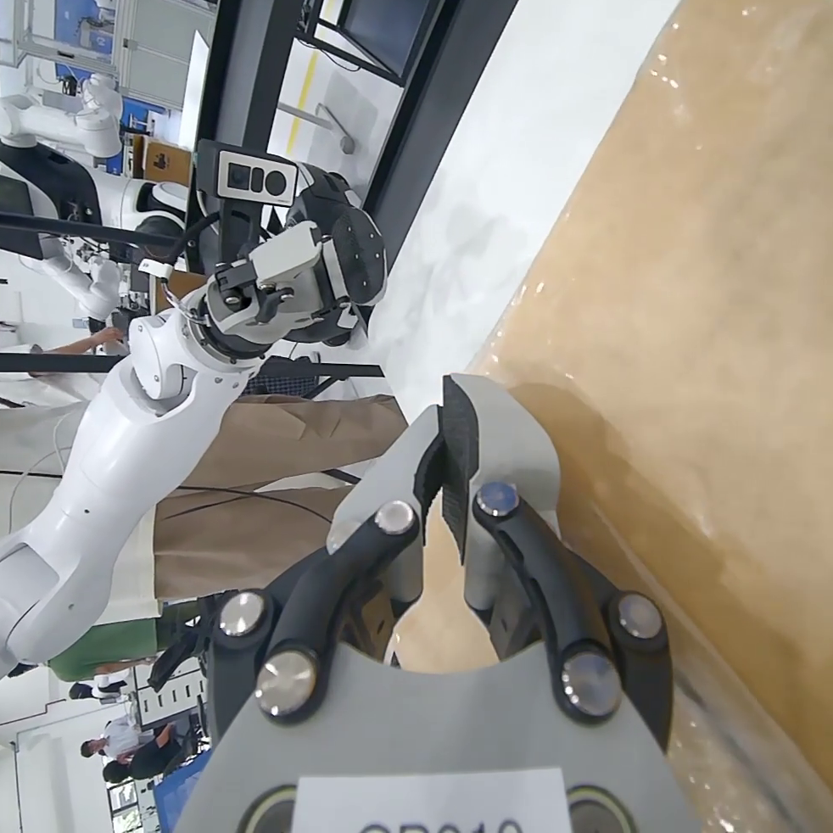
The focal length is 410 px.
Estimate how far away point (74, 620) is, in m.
0.389
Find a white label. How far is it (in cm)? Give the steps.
Position in the image: (499, 800)
Endpoints: (296, 800), (567, 800)
Span in the image = 567 - 296 = 271 px
True span ≈ 3.3 cm
Distance = focal length * true span / span in the image = 410 * 3.3 / 271 = 5.0 cm
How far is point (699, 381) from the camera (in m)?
0.077
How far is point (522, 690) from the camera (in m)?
0.059
